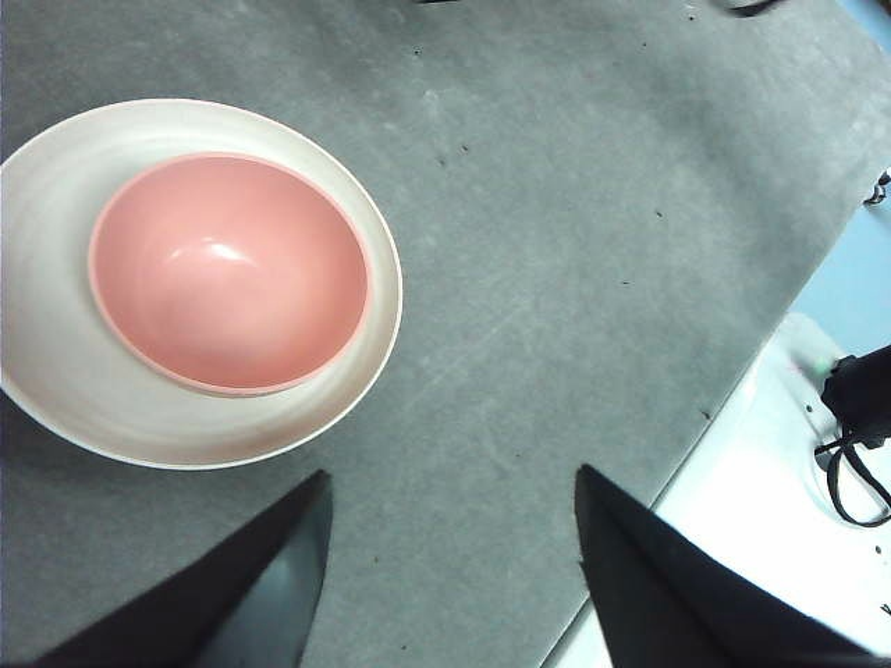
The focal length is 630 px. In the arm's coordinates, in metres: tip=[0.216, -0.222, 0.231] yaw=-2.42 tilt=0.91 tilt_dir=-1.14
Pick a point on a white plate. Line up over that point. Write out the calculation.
White plate: pixel (70, 372)
Spot straight below the gripper: (308, 601)
Error right in the image ~ -0.113 m
Error up in the image ~ 0.082 m
Image right, in the arm's axes = (cos(yaw), sin(yaw)) = (cos(-2.42), sin(-2.42)) = (-0.751, -0.661)
Image up, in the arm's axes = (-sin(yaw), cos(yaw)) = (0.661, -0.751)
Move = error right * image right + error up * image up = -0.113 * (-0.751, -0.661) + 0.082 * (0.661, -0.751) = (0.139, 0.013) m
Goal = tip + move = (0.216, -0.222) + (0.139, 0.013) = (0.355, -0.209) m
Distance to move = sqrt(0.139**2 + 0.013**2) = 0.140 m
Lined up before the move (within 0.02 m)? 0.140 >= 0.02, so no
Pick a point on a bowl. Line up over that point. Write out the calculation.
Bowl: pixel (227, 265)
Spot straight below the gripper: (308, 601)
Error right in the image ~ -0.063 m
Error up in the image ~ 0.160 m
Image right, in the arm's axes = (cos(yaw), sin(yaw)) = (cos(-2.42), sin(-2.42)) = (-0.751, -0.661)
Image up, in the arm's axes = (-sin(yaw), cos(yaw)) = (0.661, -0.751)
Move = error right * image right + error up * image up = -0.063 * (-0.751, -0.661) + 0.160 * (0.661, -0.751) = (0.153, -0.079) m
Goal = tip + move = (0.216, -0.222) + (0.153, -0.079) = (0.369, -0.301) m
Distance to move = sqrt(0.153**2 + (-0.079)**2) = 0.172 m
Lined up before the move (within 0.02 m)? 0.172 >= 0.02, so no
